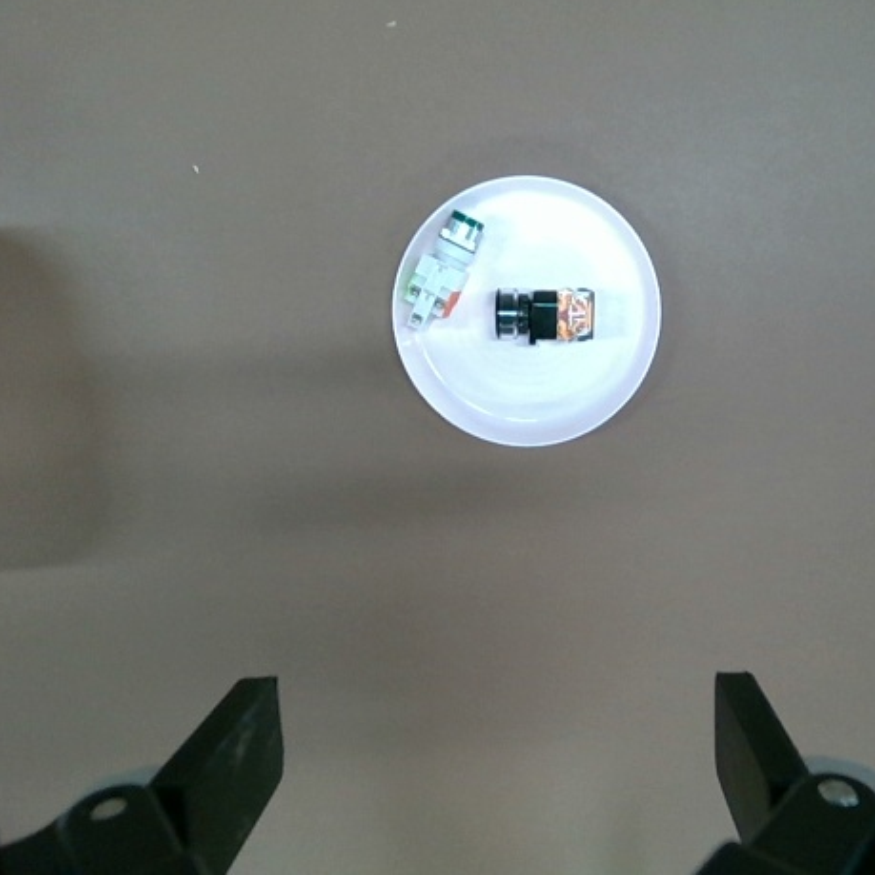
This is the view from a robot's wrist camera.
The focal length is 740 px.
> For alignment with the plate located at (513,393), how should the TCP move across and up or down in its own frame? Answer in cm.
left: 0.9cm, up: 3.6cm
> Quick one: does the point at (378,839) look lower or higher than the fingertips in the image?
lower
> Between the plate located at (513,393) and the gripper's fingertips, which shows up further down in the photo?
the gripper's fingertips
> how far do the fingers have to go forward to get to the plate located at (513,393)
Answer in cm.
37.6cm
